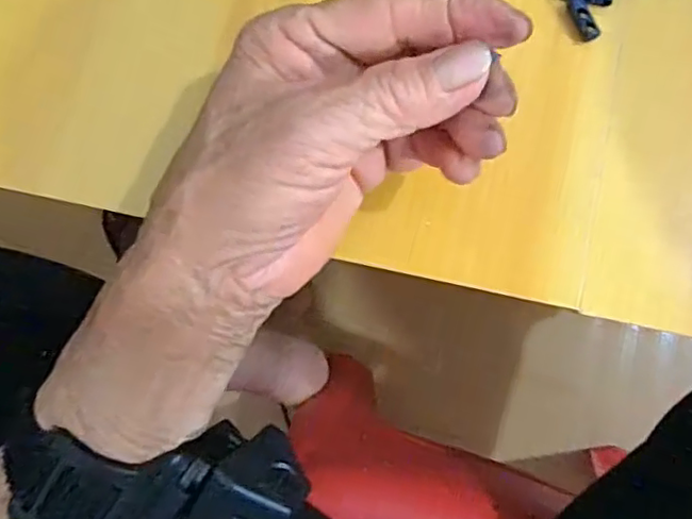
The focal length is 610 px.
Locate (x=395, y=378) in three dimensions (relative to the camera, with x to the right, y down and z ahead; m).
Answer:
(0.061, 0.130, 0.729)

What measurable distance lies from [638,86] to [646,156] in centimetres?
3.0

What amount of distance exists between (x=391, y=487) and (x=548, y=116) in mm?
319

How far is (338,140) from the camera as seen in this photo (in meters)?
0.169

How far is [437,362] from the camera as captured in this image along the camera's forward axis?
28.42 inches

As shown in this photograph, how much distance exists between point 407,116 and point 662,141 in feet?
0.414

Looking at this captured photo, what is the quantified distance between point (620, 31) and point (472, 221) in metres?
0.104

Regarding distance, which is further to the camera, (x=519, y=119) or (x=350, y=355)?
(x=350, y=355)

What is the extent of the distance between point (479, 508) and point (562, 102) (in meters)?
0.321

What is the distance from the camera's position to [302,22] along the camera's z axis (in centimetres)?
18.4

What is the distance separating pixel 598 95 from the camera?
23.5 centimetres

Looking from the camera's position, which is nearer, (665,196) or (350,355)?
(665,196)

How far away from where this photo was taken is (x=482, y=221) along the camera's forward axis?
24.2 centimetres

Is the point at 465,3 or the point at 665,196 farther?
the point at 665,196

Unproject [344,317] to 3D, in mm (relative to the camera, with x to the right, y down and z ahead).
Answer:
(3, 61, 725)

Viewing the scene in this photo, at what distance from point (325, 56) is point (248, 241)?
6.1 cm

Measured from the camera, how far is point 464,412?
0.712m

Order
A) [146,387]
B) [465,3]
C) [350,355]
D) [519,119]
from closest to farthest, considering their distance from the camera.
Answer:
[465,3] < [146,387] < [519,119] < [350,355]

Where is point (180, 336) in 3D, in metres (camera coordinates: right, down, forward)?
(-0.049, 0.022, 0.202)

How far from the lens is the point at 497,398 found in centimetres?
70.7

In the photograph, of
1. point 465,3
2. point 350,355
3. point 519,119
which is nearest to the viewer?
point 465,3

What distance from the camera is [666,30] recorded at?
0.761 feet

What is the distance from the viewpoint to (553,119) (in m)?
0.237
